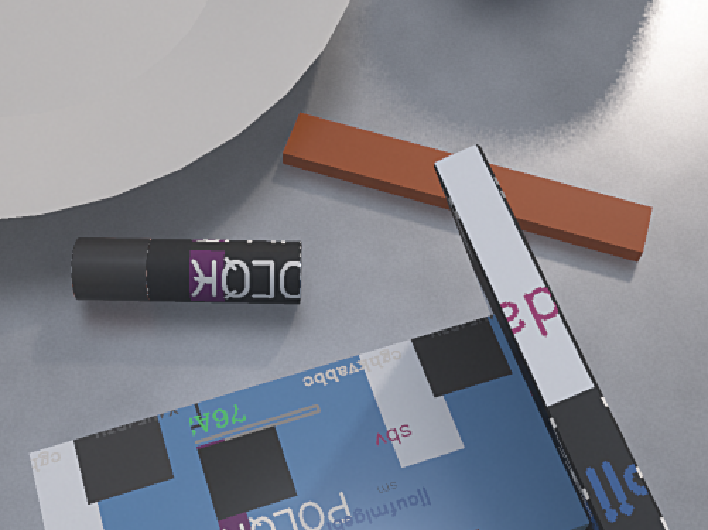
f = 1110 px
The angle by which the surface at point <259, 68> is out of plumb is 67 degrees.
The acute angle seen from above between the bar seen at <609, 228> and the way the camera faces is 76 degrees.
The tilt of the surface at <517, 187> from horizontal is 0 degrees.
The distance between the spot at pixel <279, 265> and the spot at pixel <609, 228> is 4 inches.
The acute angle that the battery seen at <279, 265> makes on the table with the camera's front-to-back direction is 87 degrees.
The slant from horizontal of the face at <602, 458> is 17 degrees.
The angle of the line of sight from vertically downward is 29 degrees.
